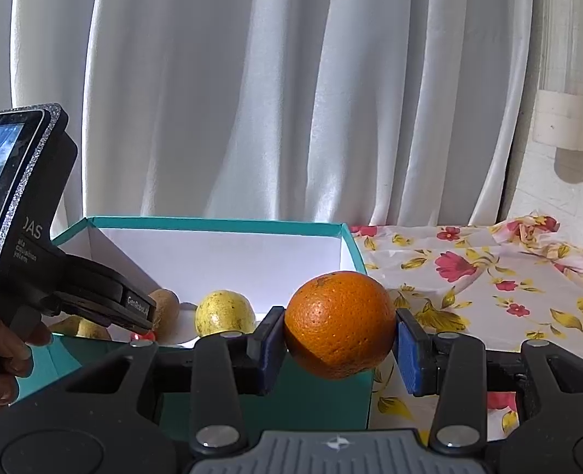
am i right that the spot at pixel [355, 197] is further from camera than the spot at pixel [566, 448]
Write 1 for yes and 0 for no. 1
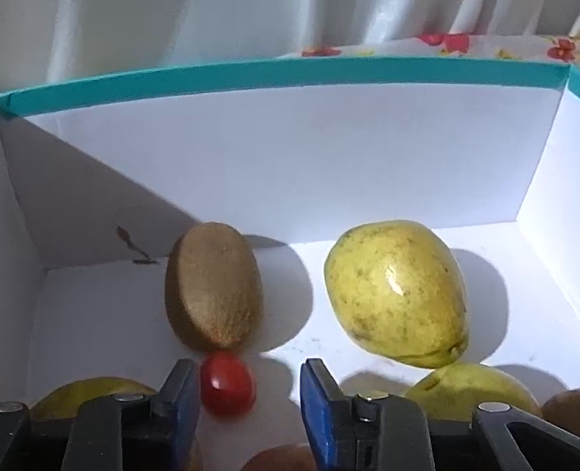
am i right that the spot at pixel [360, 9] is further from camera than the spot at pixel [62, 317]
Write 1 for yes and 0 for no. 1
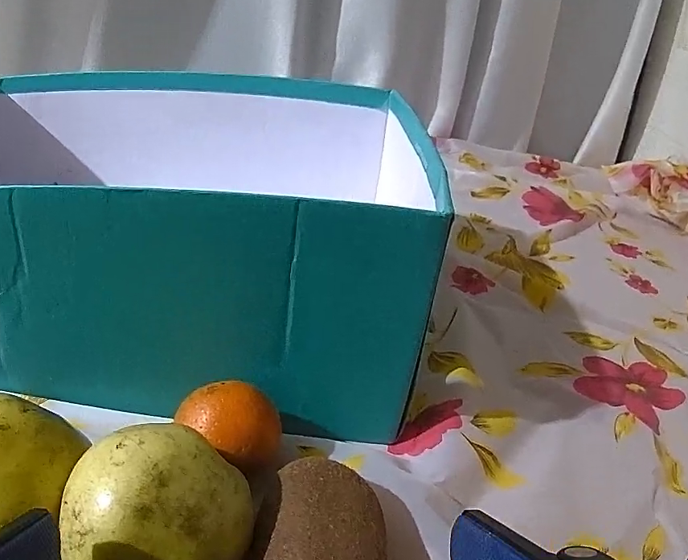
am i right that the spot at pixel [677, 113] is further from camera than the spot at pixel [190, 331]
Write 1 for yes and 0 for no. 1
